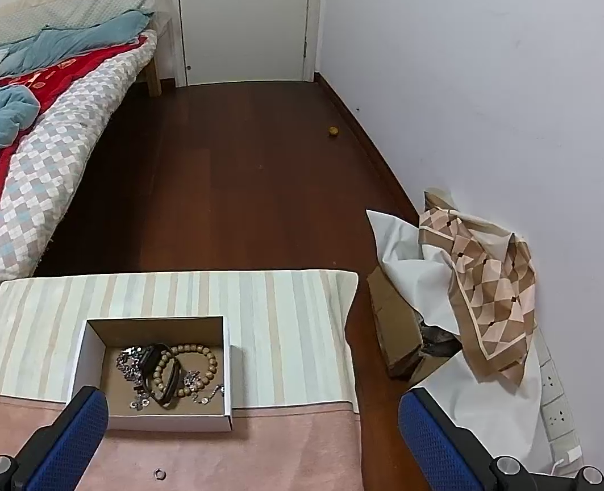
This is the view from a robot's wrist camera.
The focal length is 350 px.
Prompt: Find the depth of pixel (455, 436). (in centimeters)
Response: Depth: 8.1 centimeters.

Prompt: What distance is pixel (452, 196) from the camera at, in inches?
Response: It's about 41.0 inches away.

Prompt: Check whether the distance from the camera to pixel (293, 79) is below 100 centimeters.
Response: No.

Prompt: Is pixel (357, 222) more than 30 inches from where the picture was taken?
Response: Yes.

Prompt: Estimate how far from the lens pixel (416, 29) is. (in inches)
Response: It's 41.2 inches away.

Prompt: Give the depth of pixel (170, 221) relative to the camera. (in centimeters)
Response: Close to 123.4 centimeters.

